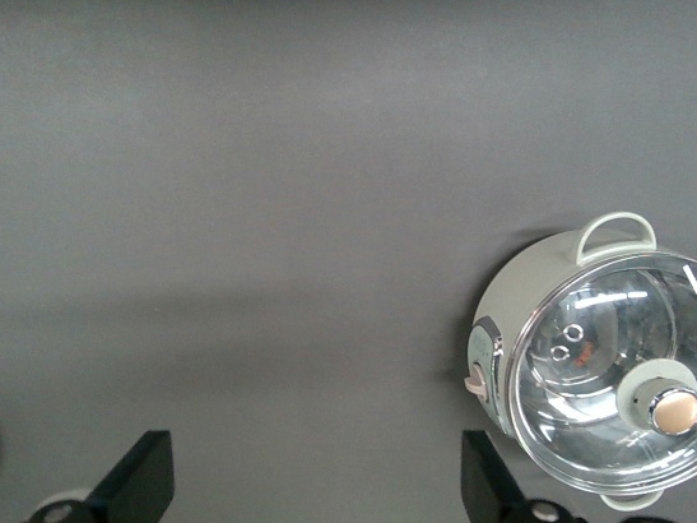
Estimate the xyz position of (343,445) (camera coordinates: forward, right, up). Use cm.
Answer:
(61.1, -0.7, -23.1)

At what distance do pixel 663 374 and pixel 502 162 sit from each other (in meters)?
0.257

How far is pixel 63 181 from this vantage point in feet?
1.736

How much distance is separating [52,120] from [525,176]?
0.511 metres

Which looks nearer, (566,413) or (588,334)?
(588,334)

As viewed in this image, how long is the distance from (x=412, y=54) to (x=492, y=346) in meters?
0.307

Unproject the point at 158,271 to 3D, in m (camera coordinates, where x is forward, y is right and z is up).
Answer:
(0.554, -0.215, -0.011)

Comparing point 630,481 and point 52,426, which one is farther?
point 52,426

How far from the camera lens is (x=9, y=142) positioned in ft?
1.701

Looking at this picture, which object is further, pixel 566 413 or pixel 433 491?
pixel 433 491

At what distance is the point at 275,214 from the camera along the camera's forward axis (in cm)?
54.5

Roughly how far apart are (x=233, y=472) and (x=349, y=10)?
552 millimetres

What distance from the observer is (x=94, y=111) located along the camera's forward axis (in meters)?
0.515

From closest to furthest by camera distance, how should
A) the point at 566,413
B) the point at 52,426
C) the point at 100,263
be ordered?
1. the point at 566,413
2. the point at 100,263
3. the point at 52,426

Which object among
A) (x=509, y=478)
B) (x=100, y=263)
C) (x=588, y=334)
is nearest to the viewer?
(x=509, y=478)

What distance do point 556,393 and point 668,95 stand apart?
13.33 inches

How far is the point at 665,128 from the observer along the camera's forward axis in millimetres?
538

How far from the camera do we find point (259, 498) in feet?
2.045

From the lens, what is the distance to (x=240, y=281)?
56.0cm

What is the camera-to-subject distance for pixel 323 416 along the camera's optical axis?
60.1cm

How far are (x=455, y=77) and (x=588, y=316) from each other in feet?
0.910

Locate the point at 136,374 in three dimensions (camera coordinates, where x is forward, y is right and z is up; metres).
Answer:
(0.581, -0.254, -0.135)

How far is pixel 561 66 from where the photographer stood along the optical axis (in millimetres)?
521
